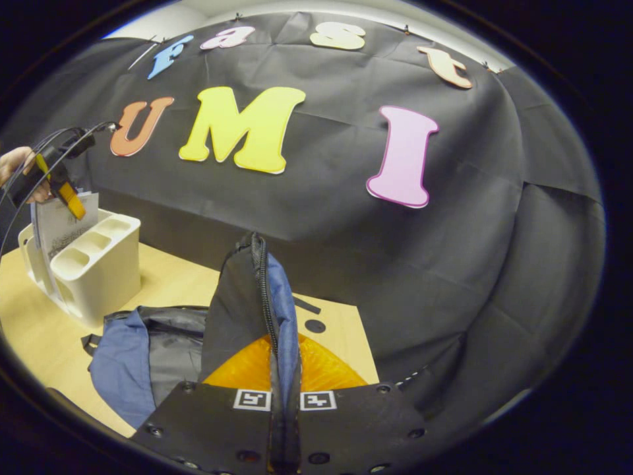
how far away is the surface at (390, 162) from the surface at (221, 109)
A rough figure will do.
52 centimetres.
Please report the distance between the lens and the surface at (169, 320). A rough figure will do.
30 centimetres.
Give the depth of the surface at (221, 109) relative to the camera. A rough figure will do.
51 centimetres.
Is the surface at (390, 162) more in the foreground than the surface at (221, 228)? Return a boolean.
True
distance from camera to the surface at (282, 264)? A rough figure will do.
59 centimetres.
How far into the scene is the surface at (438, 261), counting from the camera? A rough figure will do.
53 centimetres.
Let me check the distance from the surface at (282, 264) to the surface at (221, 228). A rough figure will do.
21 centimetres.
